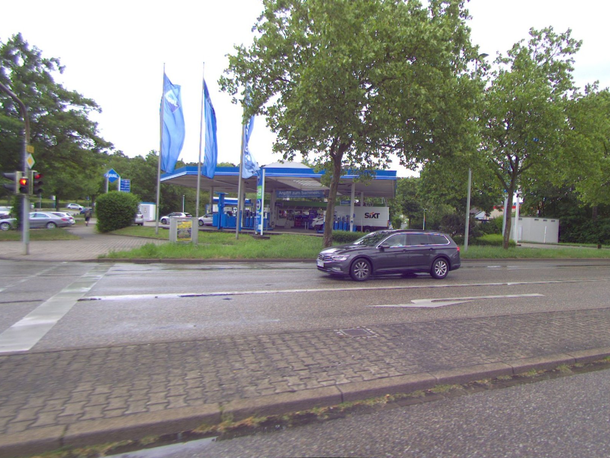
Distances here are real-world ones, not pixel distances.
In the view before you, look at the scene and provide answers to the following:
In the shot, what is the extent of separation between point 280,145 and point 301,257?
4.58m

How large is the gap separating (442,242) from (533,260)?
9.40 metres

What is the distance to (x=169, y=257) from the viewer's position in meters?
14.3

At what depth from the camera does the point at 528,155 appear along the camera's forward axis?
69.1 feet

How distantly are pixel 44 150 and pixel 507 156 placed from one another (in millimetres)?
27109

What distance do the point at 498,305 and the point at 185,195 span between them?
71.7 metres

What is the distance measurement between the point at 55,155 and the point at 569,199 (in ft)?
168

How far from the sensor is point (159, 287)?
7.92m

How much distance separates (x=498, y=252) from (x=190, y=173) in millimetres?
27609

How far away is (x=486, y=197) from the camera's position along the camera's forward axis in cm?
4108

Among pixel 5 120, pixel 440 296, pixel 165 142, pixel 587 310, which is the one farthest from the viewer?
pixel 165 142

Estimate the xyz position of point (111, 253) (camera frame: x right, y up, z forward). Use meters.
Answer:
(-6.87, -0.86, 13.88)

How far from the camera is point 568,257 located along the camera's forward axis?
21.8 metres

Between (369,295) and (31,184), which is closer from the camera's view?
(369,295)

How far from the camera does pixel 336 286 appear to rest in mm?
8705

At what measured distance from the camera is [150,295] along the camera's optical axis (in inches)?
284

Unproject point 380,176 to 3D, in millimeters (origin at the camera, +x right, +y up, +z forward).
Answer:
(6410, 4207, 31294)

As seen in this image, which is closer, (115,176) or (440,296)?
(440,296)

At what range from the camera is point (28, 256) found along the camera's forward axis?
44.1 feet

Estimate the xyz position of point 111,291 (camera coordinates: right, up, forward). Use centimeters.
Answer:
(-369, -116, 744)

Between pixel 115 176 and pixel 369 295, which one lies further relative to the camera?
pixel 115 176

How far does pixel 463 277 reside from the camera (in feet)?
35.6

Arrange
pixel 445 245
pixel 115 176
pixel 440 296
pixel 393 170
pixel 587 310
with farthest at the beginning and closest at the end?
1. pixel 115 176
2. pixel 393 170
3. pixel 445 245
4. pixel 440 296
5. pixel 587 310
